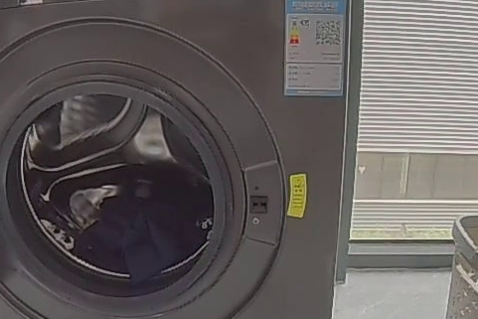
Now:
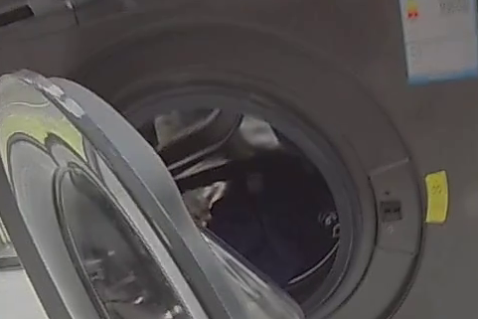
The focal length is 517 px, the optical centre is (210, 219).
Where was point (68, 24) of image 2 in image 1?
[11, 4]
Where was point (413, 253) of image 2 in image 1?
[274, 245]
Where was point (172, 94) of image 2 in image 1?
[90, 80]
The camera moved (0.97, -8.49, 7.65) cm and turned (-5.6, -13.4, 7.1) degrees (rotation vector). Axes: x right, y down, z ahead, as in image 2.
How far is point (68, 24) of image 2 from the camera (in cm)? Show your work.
Match in image 1: (11, 4)
Lens distortion: too large to triangulate
Depth ≈ 49.1 cm
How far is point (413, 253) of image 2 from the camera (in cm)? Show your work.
Match in image 1: (274, 245)
Lens distortion: too large to triangulate
Depth ≈ 52.9 cm
